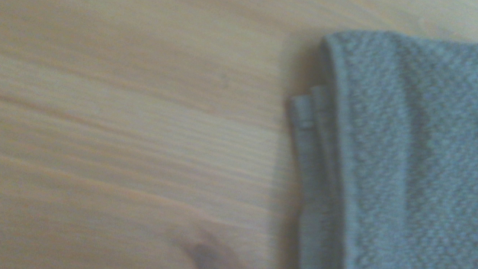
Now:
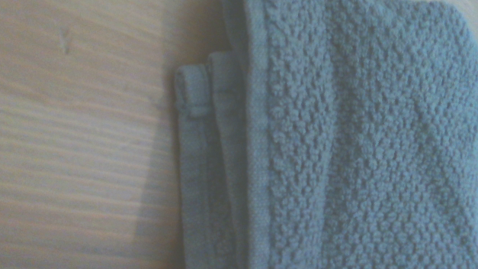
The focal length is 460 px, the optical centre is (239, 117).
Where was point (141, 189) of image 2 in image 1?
[271, 169]
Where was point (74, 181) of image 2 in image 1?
[232, 160]
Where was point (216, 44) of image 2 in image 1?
[317, 80]
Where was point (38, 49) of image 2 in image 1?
[212, 86]
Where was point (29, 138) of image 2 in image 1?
[209, 135]
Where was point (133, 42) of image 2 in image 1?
[263, 81]
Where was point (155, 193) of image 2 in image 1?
[280, 173]
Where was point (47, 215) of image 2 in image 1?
[219, 179]
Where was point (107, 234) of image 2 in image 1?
[252, 194]
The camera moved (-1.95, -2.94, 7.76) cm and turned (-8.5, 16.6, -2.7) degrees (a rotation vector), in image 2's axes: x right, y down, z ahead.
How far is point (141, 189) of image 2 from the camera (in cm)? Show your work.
Same point in image 1: (271, 169)
Lens distortion: small
Without the rotation = (271, 169) rotated by (8.5, -16.6, 2.7) degrees = (135, 99)
Shift in y = 99 − 189 = -90 px
Pixels from centre = 99 − 117 = -18 px
Depth = (focal length × move down − pixels from centre × move ahead) ÷ shift = (460 × (-2.94) − (-18) × 7.76) ÷ (-90) = (-1352.4 − (-139.68)) ÷ (-90) = -1212.72 ÷ (-90) = 13.5 cm
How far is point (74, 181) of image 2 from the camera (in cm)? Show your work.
Same point in image 1: (232, 160)
Lens distortion: small
Without the rotation = (232, 160) rotated by (8.5, -16.6, 2.7) degrees = (94, 88)
Shift in y = 88 − 181 = -93 px
Pixels from centre = 88 − 117 = -29 px
Depth = (focal length × move down − pixels from centre × move ahead) ÷ shift = (460 × (-2.94) − (-29) × 7.76) ÷ (-93) = (-1352.4 − (-225.04)) ÷ (-93) = -1127.36 ÷ (-93) = 12.1 cm
